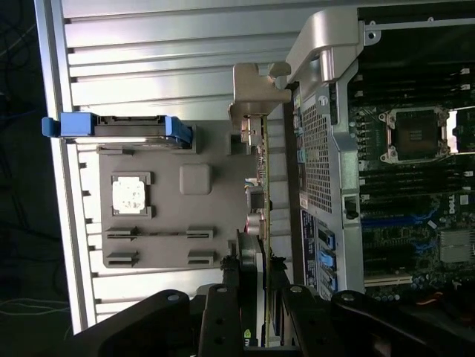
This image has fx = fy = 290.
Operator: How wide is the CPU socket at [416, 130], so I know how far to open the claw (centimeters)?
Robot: 8.2cm
